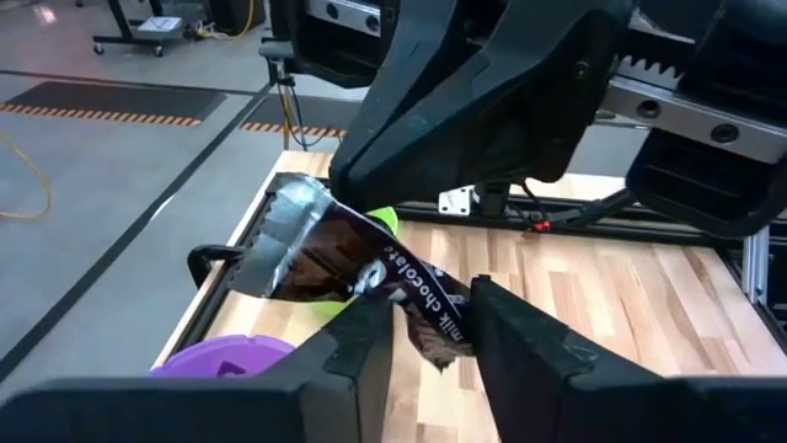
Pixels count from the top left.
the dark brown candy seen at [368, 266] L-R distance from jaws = 1.7 cm left.
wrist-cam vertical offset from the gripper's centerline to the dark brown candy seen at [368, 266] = 1.3 cm up.
